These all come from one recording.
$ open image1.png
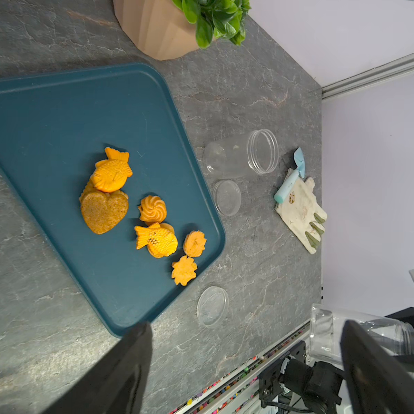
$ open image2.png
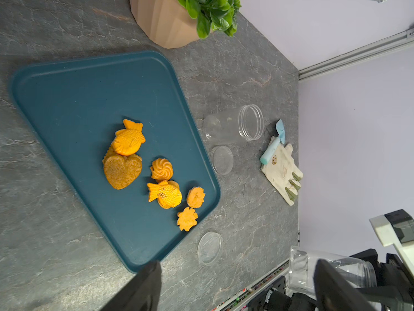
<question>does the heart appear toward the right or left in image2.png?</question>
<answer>left</answer>
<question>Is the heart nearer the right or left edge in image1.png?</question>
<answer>left</answer>
